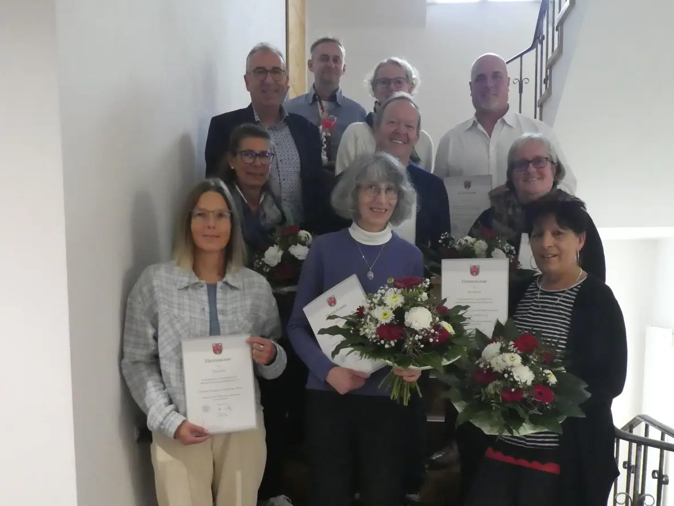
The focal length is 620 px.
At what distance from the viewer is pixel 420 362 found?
1.87m

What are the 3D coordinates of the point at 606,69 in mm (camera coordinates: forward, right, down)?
(4164, 1816, -1230)

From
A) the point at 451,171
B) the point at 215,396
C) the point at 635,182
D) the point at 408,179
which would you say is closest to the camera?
the point at 215,396

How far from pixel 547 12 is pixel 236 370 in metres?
4.92

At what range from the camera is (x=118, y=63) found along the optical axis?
2.20 metres

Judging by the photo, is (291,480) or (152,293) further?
(291,480)

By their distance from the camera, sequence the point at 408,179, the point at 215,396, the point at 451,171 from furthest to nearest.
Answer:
the point at 451,171 > the point at 408,179 > the point at 215,396

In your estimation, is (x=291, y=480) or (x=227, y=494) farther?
(x=291, y=480)

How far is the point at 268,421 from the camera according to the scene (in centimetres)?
259

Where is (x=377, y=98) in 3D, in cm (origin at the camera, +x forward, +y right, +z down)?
(360, 23, -89)

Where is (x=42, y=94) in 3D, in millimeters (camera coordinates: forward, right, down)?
(1764, -824, -443)

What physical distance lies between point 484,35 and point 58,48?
21.0ft

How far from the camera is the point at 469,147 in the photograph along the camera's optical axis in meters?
3.34

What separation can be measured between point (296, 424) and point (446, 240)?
1036 millimetres

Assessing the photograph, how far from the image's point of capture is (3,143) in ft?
5.82

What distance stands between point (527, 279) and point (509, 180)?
1.86 ft

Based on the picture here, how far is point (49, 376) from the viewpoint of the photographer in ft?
5.91

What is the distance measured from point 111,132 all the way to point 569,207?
1595mm

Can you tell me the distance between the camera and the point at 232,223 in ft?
7.44

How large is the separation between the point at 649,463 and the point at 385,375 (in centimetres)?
489

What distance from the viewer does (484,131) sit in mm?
3323

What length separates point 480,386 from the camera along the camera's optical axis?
6.38 feet
